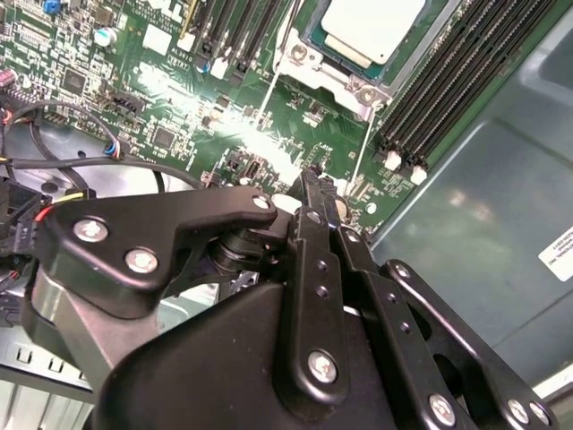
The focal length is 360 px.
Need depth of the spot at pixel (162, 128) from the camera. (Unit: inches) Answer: The camera is 8.7 in from the spot at pixel (162, 128).
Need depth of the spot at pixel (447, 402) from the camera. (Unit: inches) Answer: The camera is 2.7 in from the spot at pixel (447, 402).
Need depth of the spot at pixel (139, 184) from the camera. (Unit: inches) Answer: The camera is 10.2 in from the spot at pixel (139, 184).
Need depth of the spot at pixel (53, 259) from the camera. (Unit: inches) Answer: The camera is 2.6 in from the spot at pixel (53, 259).
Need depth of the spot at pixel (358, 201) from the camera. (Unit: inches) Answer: The camera is 9.9 in from the spot at pixel (358, 201).
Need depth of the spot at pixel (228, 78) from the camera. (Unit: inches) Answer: The camera is 7.6 in from the spot at pixel (228, 78).
